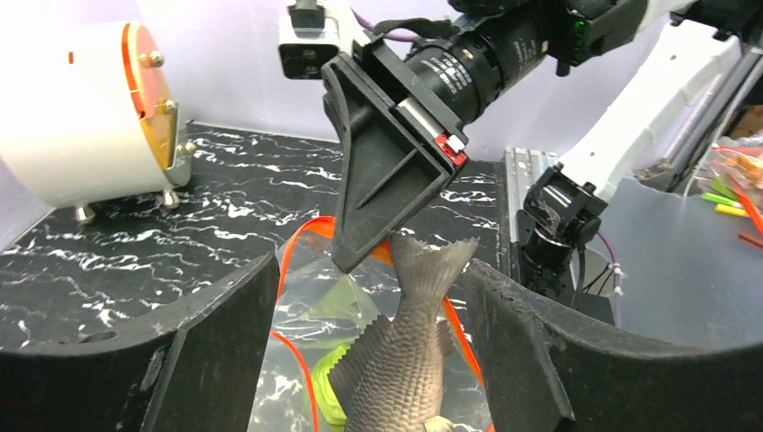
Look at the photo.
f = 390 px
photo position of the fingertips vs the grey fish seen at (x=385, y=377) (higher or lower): Higher.
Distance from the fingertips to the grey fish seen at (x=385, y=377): 111 mm.
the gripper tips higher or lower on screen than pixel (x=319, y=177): Lower.
